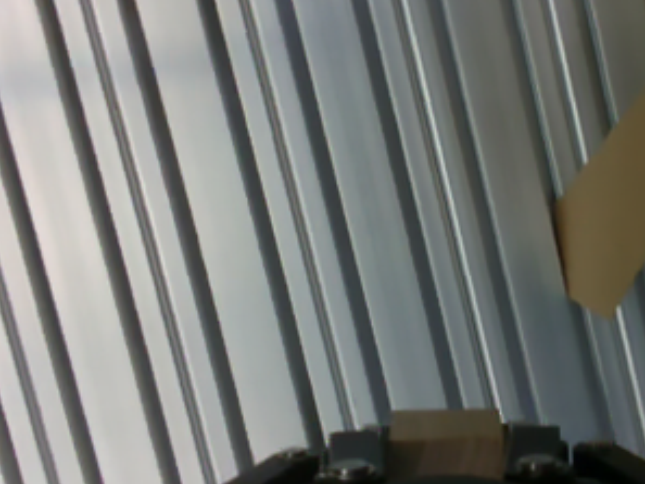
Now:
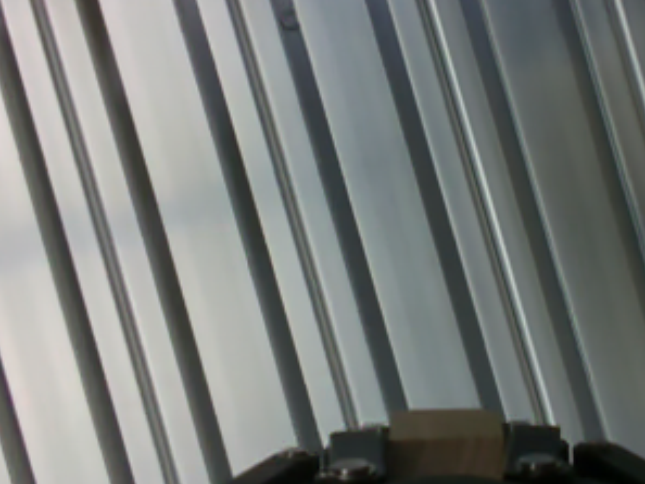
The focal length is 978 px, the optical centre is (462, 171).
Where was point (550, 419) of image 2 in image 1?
[451, 210]
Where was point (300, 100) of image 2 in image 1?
out of view
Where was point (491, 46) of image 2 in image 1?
out of view
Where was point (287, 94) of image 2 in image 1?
out of view
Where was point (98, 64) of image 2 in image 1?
out of view
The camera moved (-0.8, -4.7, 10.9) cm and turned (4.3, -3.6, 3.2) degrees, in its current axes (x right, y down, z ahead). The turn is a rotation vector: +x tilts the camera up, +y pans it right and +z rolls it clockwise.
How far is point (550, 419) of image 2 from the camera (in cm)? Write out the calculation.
Same point in image 1: (451, 210)
Lens distortion: small
Without the rotation = (451, 210) rotated by (-4.3, 3.6, -3.2) degrees = (517, 283)
Disparity in y = 283 − 419 = -136 px
Pixels from centre = 283 − 171 = 112 px
Depth = (focal length × move down − pixels from centre × move ahead) ÷ disparity = (978 × (-4.7) − 112 × 10.9) ÷ (-136) = (-4596.6 − 1220.8) ÷ (-136) = -5817.4 ÷ (-136) = 42.8 cm
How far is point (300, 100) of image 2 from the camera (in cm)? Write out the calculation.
Same point in image 1: out of view, so can't triangulate
Depth ≈ 42.7 cm
